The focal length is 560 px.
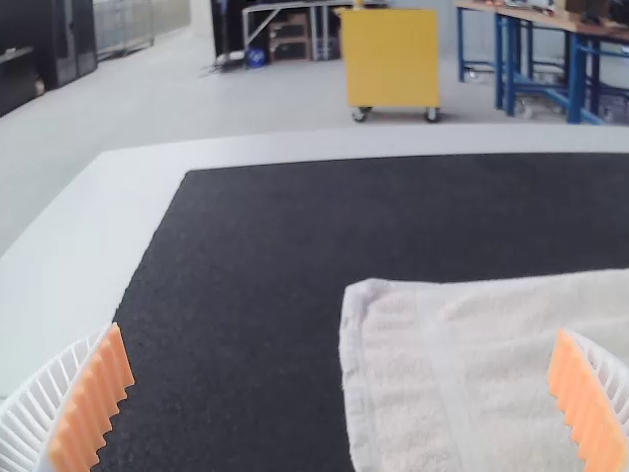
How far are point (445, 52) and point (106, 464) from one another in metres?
6.027

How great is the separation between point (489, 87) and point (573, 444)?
4.627 meters

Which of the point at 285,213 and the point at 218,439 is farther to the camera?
the point at 285,213

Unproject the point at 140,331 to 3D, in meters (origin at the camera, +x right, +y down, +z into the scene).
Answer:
(-0.161, 0.086, 0.483)

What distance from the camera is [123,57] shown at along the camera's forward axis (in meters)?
7.306

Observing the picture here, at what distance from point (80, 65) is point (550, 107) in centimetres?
539.3

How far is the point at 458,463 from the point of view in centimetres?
32.1

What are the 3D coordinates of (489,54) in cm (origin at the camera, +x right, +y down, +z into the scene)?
(178.1, -189.3, 524.4)

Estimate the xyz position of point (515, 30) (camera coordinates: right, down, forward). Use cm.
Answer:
(147.0, -153.6, 364.4)

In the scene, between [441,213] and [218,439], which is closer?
[218,439]

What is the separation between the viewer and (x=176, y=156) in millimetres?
980

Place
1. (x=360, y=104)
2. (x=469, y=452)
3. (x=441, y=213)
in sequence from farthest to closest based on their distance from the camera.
(x=360, y=104) > (x=441, y=213) > (x=469, y=452)

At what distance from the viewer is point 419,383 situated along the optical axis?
1.305 feet

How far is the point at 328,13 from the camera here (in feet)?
18.172

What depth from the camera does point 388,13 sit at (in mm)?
3235

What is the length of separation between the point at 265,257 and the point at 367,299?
0.142 meters

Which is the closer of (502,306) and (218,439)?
(218,439)

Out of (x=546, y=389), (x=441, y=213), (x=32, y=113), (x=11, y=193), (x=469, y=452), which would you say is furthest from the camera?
(x=32, y=113)

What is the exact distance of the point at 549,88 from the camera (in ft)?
12.021

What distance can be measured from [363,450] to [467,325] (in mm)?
165

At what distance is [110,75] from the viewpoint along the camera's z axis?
621.8 centimetres

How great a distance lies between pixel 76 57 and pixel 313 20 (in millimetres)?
2993

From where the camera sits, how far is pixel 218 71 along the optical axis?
18.810 feet
